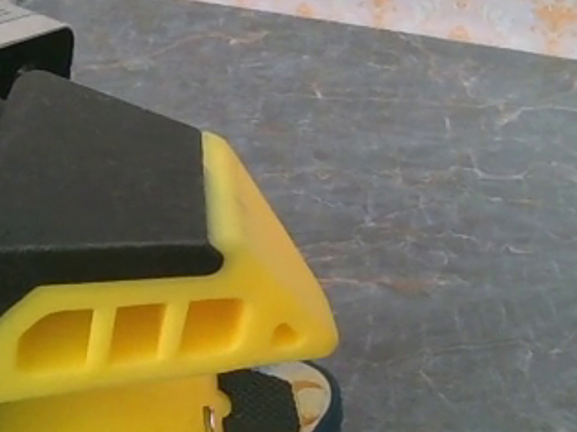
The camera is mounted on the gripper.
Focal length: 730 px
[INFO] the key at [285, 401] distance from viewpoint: 145 mm
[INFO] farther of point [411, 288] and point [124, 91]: Point [124, 91]
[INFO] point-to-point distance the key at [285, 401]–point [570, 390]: 253 mm
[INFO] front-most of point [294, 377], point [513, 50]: Point [294, 377]
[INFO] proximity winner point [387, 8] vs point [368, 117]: Point [368, 117]
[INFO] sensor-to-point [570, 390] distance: 354 mm
